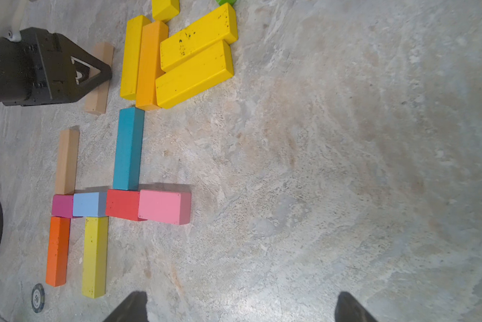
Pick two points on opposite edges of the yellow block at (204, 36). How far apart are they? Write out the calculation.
True size ≈ 9.4 cm
Endpoints: (160, 64), (236, 18)
Size in pixels = √((236 - 160)² + (64 - 18)²) = 89 px
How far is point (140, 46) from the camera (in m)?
0.289
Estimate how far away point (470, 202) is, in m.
0.138
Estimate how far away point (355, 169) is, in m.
0.170
